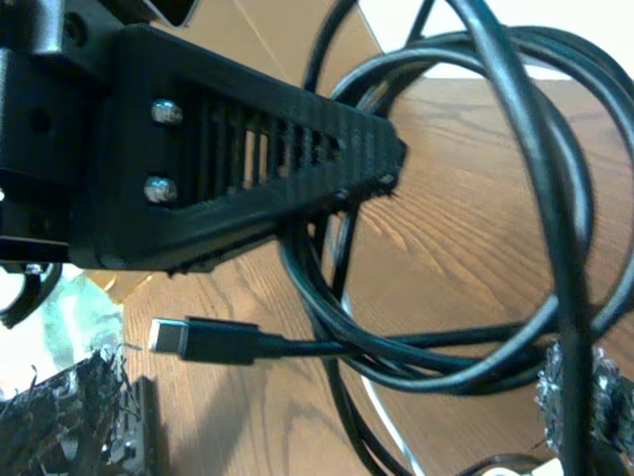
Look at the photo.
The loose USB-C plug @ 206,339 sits 10.3 centimeters from the camera.
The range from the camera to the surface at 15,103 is 9.4 centimeters.
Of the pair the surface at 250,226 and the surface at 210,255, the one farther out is the surface at 210,255.
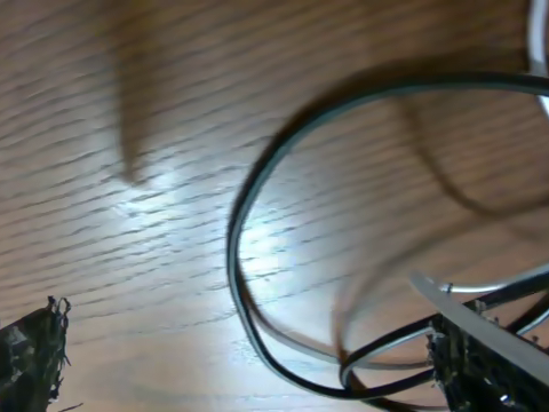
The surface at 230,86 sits 10.4 centimeters from the camera.
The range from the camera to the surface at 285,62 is 10.1 centimeters.
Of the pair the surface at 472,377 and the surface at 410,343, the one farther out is the surface at 410,343.
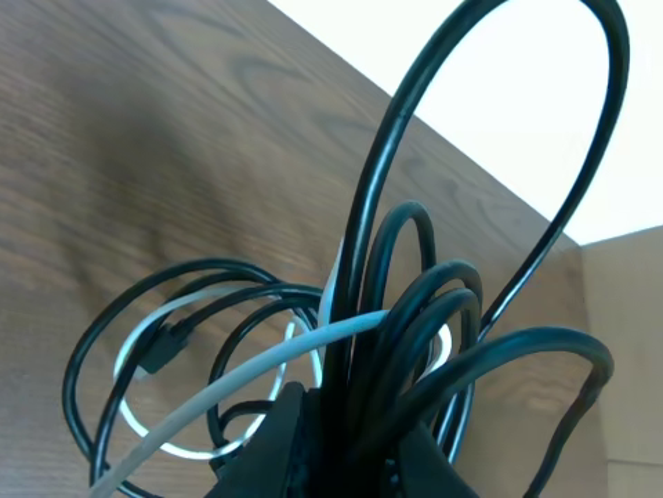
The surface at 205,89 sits 39.2 centimeters from the camera.
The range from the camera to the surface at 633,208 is 77.3 centimeters.
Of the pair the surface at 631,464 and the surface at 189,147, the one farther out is the surface at 631,464.
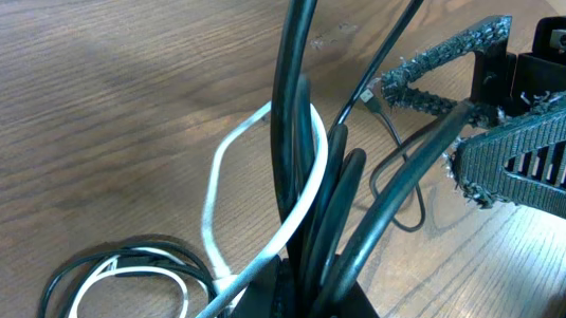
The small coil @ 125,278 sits 27.8 centimeters from the camera.
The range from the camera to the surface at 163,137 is 32.8 centimeters.
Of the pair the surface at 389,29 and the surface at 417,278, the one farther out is the surface at 389,29.
